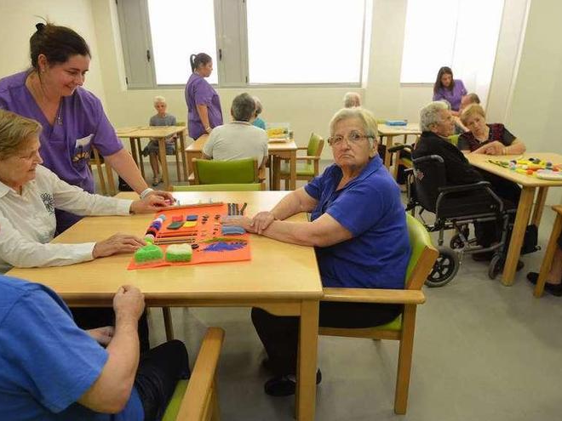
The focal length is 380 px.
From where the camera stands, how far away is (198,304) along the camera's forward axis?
112 centimetres

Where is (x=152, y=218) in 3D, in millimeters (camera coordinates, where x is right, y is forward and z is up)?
(-566, 1663, -34)

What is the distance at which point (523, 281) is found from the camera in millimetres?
2579

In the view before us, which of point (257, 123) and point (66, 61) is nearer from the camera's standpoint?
point (66, 61)

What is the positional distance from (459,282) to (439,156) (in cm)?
86

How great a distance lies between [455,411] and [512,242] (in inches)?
53.6

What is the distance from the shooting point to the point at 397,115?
6.27 metres

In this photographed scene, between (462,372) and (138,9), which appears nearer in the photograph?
(462,372)

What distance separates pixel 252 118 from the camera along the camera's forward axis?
124 inches

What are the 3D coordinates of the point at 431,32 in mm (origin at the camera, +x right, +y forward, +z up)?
(2407, 6127, 2854)

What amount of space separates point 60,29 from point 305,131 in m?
5.12

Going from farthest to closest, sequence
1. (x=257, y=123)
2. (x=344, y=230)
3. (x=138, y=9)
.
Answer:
(x=138, y=9) → (x=257, y=123) → (x=344, y=230)

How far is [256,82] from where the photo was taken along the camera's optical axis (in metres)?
6.28

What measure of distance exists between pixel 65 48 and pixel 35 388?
51.5 inches

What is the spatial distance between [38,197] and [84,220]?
23 cm

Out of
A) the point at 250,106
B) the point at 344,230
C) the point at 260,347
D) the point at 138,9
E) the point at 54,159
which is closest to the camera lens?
the point at 344,230

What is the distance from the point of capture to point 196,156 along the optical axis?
3.53m

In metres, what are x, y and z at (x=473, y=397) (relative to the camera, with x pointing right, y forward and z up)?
(0.83, 1.66, -0.81)

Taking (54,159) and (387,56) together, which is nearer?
(54,159)

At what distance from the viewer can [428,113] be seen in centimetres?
257

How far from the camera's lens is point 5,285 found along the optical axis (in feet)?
2.08

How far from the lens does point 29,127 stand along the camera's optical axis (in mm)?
1244

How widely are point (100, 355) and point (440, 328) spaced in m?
1.90
